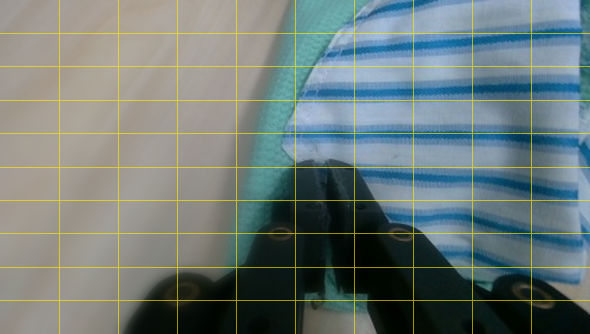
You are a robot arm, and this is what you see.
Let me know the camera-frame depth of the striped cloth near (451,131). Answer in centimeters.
Its depth is about 10.5 centimeters.
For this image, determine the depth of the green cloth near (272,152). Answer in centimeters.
I'd estimate 9.9 centimeters.
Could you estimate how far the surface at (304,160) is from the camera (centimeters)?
Depth: 10.0 centimeters.
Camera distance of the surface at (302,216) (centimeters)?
Around 7.5 centimeters.
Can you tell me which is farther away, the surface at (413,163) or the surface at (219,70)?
The surface at (219,70) is further.
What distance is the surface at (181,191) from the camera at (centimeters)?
The depth is 11.6 centimeters.
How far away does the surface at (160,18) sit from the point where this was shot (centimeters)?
I'd estimate 13.6 centimeters.
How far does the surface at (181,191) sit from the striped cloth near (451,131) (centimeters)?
Roughly 10.1 centimeters in a straight line.
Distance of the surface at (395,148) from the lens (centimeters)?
About 10.5 centimeters.
